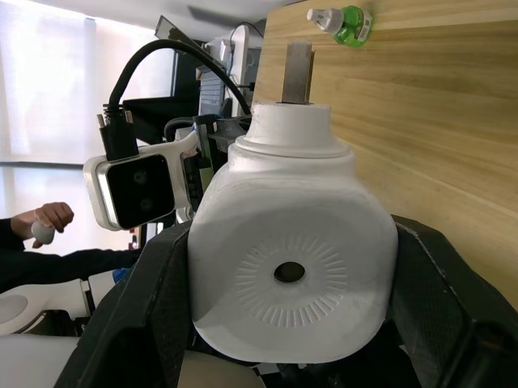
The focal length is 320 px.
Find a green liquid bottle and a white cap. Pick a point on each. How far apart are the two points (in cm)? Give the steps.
Green liquid bottle: at (350, 23), depth ~ 37.7 cm
White cap: at (328, 19), depth ~ 36.9 cm
Offset in the image plane ~ 2.8 cm
Depth offset = 37.7 - 36.9 = 0.8 cm
Straight-line distance = sqrt(offset in the image plane**2 + depth offset**2) = sqrt(2.8**2 + 0.8**2) = 2.9 cm
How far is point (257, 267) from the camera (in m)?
0.08
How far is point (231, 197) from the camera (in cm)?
7.7
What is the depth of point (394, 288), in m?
0.09
